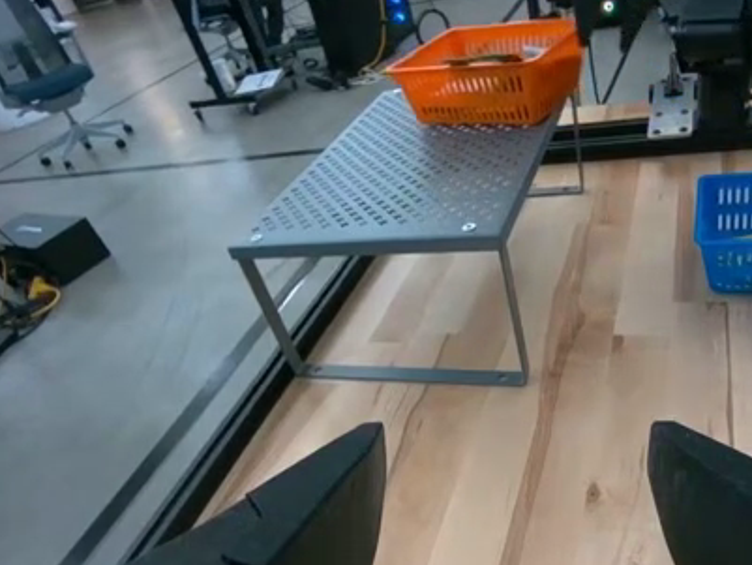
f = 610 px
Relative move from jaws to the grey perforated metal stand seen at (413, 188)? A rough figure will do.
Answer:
Should be 2 inches to the left, 0 inches up and 15 inches forward.
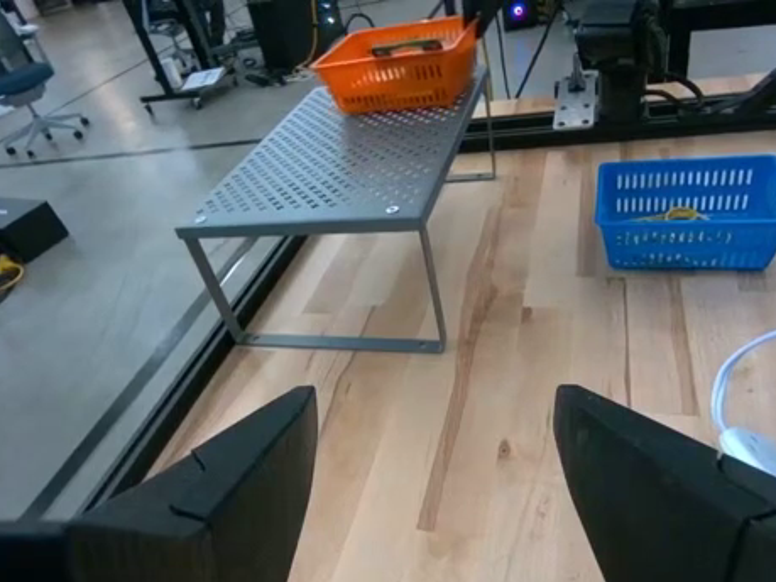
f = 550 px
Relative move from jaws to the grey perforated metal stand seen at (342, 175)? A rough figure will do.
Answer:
Should be 2 inches to the left, 0 inches up and 15 inches forward.
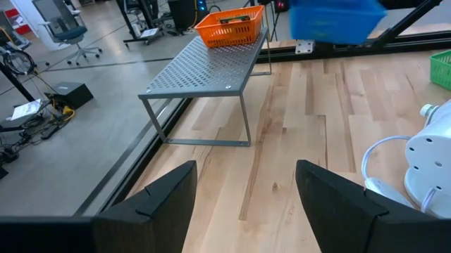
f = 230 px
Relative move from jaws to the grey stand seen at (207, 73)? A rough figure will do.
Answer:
Should be 2 inches to the left, 0 inches up and 15 inches forward.
